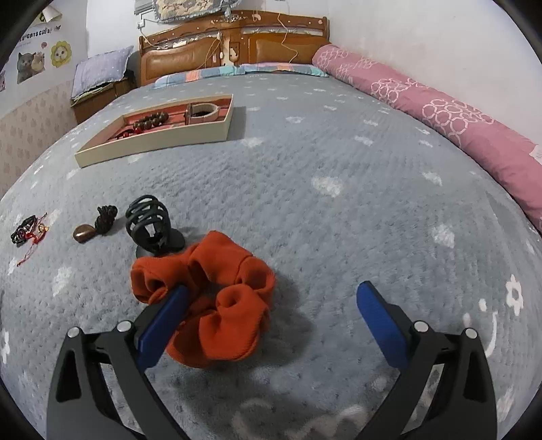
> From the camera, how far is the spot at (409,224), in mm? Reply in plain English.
In camera coordinates, the spot at (409,224) has a depth of 176 millimetres.
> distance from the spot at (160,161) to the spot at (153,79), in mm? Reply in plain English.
As the crow flies, the spot at (160,161) to the spot at (153,79) is 1839 millimetres.
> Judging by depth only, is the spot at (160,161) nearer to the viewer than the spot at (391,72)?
Yes.
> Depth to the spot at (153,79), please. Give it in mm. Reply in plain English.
Relative to the camera, the spot at (153,79) sits at a depth of 1329 millimetres.
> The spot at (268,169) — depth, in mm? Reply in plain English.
Seen from the camera, the spot at (268,169) lies at a depth of 247 millimetres.
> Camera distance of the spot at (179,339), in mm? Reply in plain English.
Looking through the camera, the spot at (179,339) is about 88 millimetres away.
